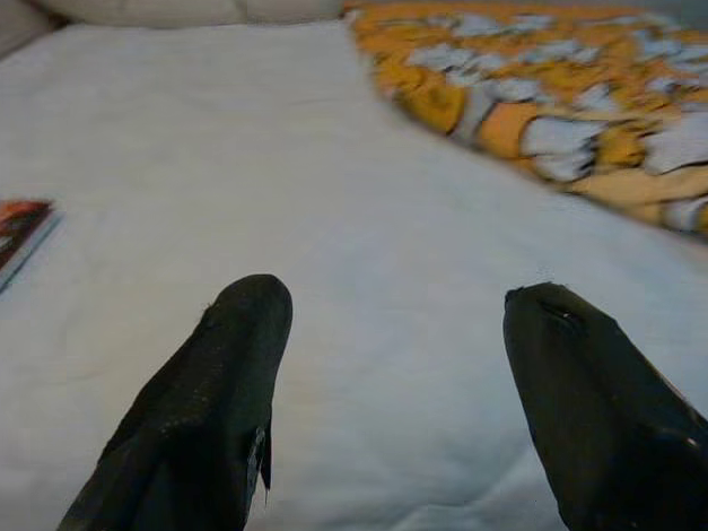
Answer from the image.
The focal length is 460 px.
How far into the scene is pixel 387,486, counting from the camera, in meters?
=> 0.324
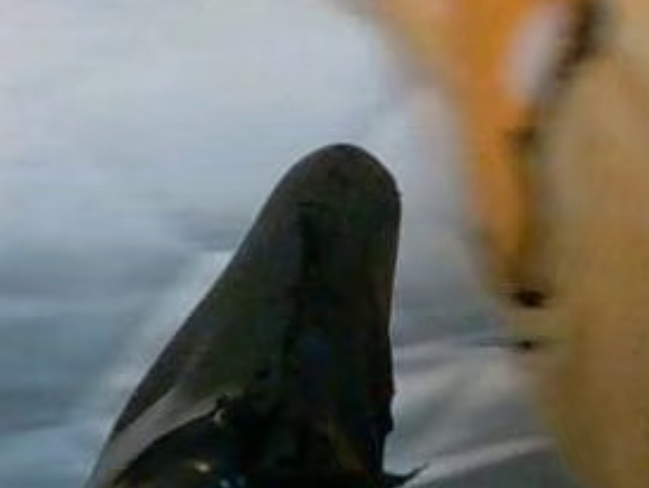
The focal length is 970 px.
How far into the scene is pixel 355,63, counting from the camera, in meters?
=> 0.375
